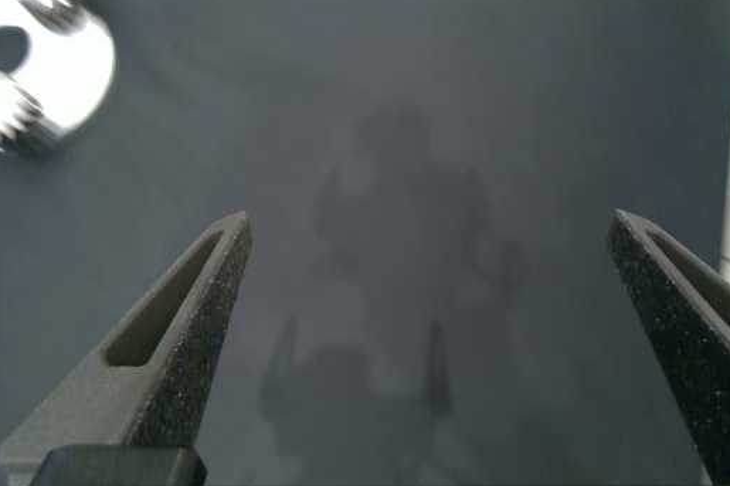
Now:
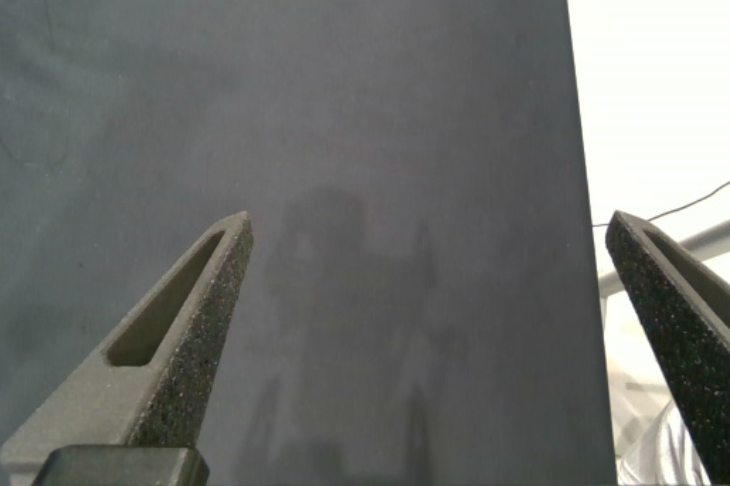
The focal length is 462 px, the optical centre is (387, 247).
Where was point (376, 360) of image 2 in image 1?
[470, 443]
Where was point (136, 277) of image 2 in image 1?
[245, 323]
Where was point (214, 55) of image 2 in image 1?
[342, 76]
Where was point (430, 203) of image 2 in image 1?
[551, 276]
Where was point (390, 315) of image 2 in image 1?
[491, 397]
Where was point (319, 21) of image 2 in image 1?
[459, 41]
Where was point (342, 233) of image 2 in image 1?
[453, 300]
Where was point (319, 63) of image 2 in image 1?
[453, 94]
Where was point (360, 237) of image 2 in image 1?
[472, 307]
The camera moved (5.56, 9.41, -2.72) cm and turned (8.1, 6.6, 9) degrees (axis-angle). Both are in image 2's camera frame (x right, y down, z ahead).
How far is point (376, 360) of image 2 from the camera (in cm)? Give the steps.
Match in image 1: (470, 443)
Lens distortion: small
Corrected for the turn = (470, 443) rotated by (-8.1, -6.6, -9) degrees = (456, 508)
Disparity in y = 508 - 360 = 148 px
Pixels from centre = 508 - 247 = 261 px
Depth = (focal length · move down - pixels from centre · move ahead) / disparity = (462 · 9.41 - 261 · (-2.72)) / 148 = (4347.42 - (-709.92)) / 148 = 5057.34 / 148 = 34.2 cm
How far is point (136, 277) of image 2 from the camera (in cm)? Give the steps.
Match in image 1: (245, 323)
Lens distortion: small
Corrected for the turn = (245, 323) rotated by (-8.1, -6.6, -9) degrees = (198, 425)
Disparity in y = 425 - 277 = 148 px
Pixels from centre = 425 - 247 = 178 px
Depth = (focal length · move down - pixels from centre · move ahead) / disparity = (462 · 9.41 - 178 · (-2.72)) / 148 = (4347.42 - (-484.16)) / 148 = 4831.58 / 148 = 32.6 cm
